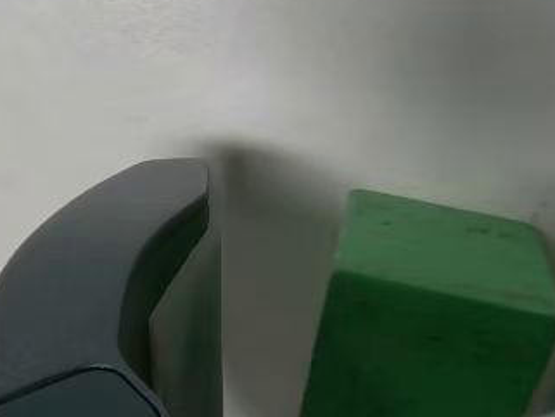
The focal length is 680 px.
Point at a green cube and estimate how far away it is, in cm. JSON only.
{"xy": [440, 320], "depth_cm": 11.3}
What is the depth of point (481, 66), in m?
0.13
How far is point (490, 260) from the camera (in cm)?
12.2
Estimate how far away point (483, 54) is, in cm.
13.1
